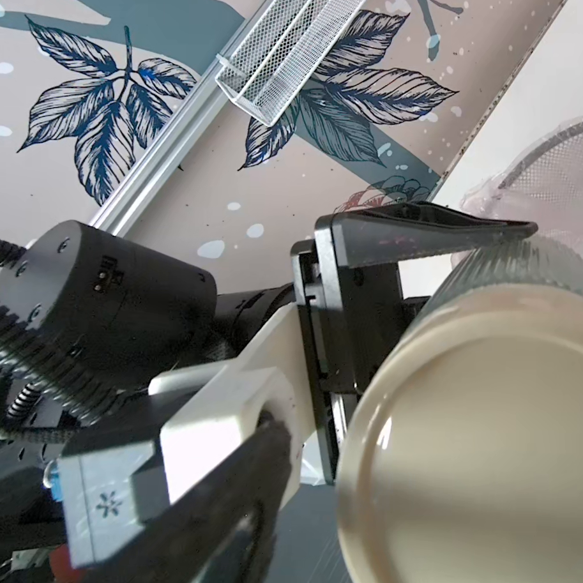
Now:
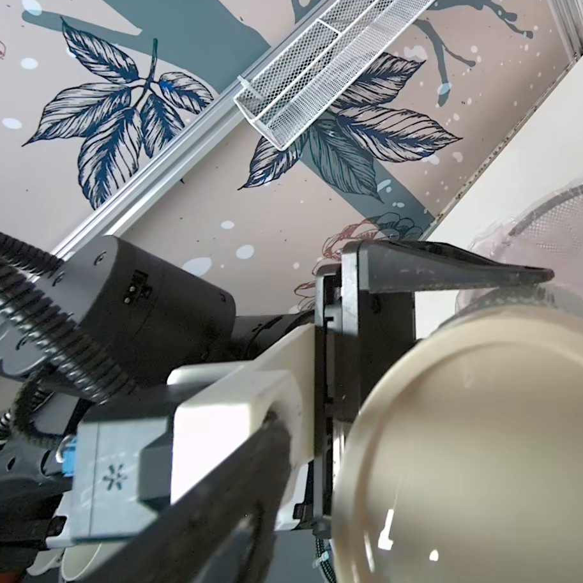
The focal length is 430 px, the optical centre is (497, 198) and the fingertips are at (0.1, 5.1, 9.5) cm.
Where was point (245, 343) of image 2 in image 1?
[229, 320]
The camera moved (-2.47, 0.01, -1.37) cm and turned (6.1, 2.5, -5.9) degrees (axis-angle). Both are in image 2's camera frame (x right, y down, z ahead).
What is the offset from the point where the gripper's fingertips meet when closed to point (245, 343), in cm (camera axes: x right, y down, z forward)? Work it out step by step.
In image 1: (229, 320)
Lens distortion: small
Without the rotation = (229, 320) rotated by (-6.1, -2.5, 5.9) degrees = (178, 344)
Shift in x = 178 - 245 = -67 px
Pixels from centre = 178 - 497 = -319 px
Depth = (focal length * move right - pixels from centre * move ahead) / shift = (430 * (-2.47) - (-319) * (-1.37)) / (-67) = (-1062.1 - 437.03) / (-67) = -1499.13 / (-67) = 22.4 cm
Right of the camera: about -13.2 cm
Down from the camera: about 7.1 cm
From the fingertips = (right, down, depth) - fingertips = (-13.2, 7.1, 22.4) - (0.1, 5.1, 9.5) = (-13.3, 2.0, 12.9) cm
Would the fingertips close on that exact spot? no
